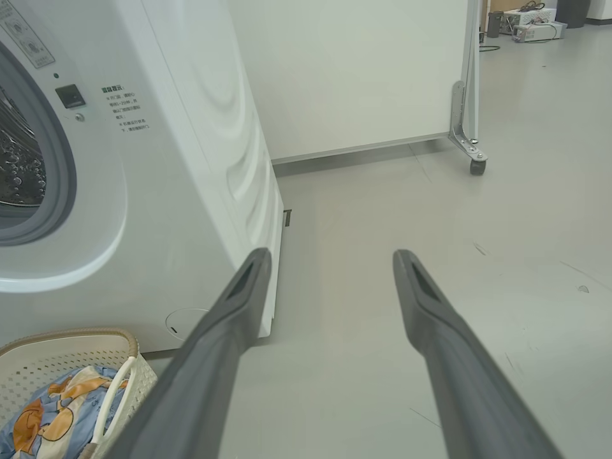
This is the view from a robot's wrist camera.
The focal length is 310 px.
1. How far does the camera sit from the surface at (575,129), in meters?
Approx. 0.892 meters
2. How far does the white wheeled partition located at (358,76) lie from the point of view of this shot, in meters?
Approx. 0.775 meters
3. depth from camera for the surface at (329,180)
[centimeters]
Approx. 92.0 centimeters
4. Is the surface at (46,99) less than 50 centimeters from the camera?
Yes
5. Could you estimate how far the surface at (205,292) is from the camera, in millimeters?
Approx. 434 millimeters
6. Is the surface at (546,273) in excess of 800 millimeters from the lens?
No
